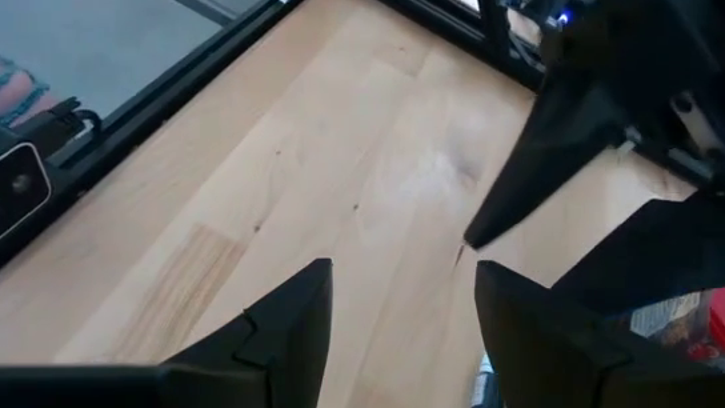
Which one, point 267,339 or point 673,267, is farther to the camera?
point 673,267

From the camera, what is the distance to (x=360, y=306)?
27.6 centimetres

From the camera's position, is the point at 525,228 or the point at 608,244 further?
the point at 525,228

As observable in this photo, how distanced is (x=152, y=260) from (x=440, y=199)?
21.9cm

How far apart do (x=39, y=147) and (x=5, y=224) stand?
1.65 inches

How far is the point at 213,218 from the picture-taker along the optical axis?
10.86 inches

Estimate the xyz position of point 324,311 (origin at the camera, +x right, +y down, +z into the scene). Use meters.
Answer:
(-0.008, 0.023, 0.092)

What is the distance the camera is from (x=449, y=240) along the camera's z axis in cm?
33.6

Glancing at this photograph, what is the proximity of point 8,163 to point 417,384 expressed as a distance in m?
0.241

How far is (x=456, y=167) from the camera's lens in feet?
1.275

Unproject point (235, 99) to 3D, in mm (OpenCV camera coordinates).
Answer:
(-100, -82, 342)

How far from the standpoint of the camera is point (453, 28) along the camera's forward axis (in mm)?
509

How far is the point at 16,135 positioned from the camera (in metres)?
0.202

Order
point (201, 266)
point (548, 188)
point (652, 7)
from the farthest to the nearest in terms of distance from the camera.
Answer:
point (201, 266) > point (548, 188) > point (652, 7)

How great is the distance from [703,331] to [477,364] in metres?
0.140

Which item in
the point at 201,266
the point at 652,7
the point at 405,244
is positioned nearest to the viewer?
the point at 652,7

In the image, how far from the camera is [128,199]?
0.263m

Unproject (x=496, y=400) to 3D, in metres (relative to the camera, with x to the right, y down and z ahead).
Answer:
(0.083, 0.121, 0.264)

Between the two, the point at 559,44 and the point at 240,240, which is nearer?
the point at 559,44

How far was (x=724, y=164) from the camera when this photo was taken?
0.134 metres

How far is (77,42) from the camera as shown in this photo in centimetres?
142.2

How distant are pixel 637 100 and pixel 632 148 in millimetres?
478

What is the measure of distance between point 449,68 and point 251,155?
0.889 ft
